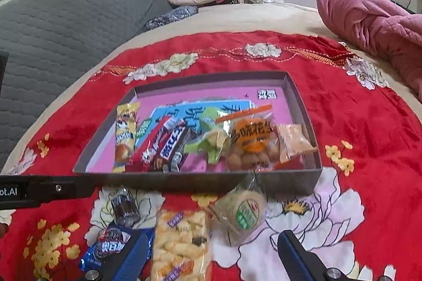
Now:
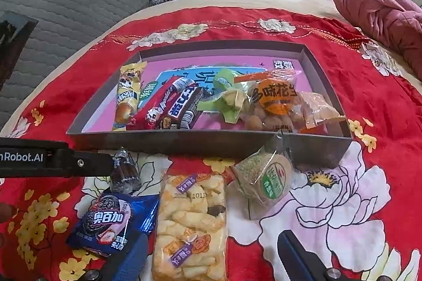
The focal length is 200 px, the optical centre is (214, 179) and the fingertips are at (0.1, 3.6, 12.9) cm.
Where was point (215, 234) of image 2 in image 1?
[198, 260]
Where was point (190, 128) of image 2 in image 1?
[179, 168]
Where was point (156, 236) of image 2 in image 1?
[152, 262]
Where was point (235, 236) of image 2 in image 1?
[217, 260]
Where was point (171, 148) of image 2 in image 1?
[164, 186]
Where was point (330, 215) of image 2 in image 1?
[302, 239]
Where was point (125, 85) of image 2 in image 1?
[122, 126]
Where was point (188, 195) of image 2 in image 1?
[177, 229]
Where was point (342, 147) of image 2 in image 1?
[315, 177]
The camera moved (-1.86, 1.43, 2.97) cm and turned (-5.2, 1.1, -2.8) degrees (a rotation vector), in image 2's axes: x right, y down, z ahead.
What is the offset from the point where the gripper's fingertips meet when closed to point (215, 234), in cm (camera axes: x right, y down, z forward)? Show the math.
Same point in image 1: (198, 260)
Lens distortion: small
With the camera's turn undone = (198, 260) rotated by (5.2, -1.1, 2.8) degrees = (191, 239)
Shift in x = 191 - 215 = -24 px
Pixels from centre = 191 - 214 = -23 px
Depth = (focal length * move right - pixels from centre * move ahead) / shift = (200 * (-1.86) - (-23) * 2.97) / (-24) = (-372 - (-68.31)) / (-24) = -303.69 / (-24) = 12.7 cm
Right of the camera = (x - centre x) * depth / focal length = (215 - 214) * 12.7 / 200 = 0.1 cm
Down from the camera = (y - centre y) * depth / focal length = (234 - 179) * 12.7 / 200 = 3.5 cm
From the fingertips = (right, down, depth) - fingertips = (0.1, 3.5, 12.7) - (0.1, 3.6, 12.9) = (0.0, -0.1, -0.2) cm
Would the fingertips close on that exact spot? yes
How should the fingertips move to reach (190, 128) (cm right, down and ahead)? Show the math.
Same point in image 1: (179, 168)
Lens distortion: too large to triangulate
Depth: about 18.4 cm
Right of the camera: about -2.3 cm
Down from the camera: about -4.9 cm
From the fingertips = (right, down, depth) - fingertips = (-2.3, -4.9, 18.4) - (0.1, 3.6, 12.9) = (-2.4, -8.5, 5.5) cm
Would the fingertips close on that exact spot? no
